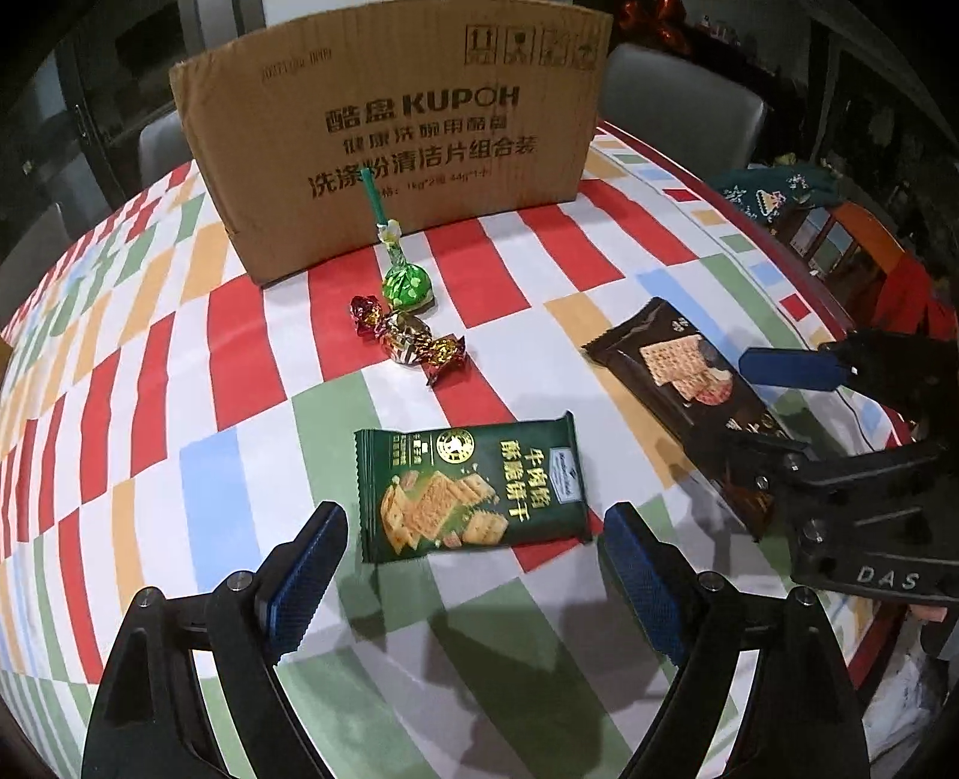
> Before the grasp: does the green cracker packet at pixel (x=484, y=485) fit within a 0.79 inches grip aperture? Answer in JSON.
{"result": false}
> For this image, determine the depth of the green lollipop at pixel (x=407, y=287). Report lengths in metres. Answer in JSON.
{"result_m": 0.164}
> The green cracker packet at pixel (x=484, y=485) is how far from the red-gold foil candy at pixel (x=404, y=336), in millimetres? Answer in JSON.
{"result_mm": 70}
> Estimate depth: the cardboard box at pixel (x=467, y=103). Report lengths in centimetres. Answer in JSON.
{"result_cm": 14.2}
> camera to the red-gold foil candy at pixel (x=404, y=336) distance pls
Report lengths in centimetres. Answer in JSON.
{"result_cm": 15.1}
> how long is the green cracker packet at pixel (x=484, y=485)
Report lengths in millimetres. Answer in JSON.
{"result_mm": 84}
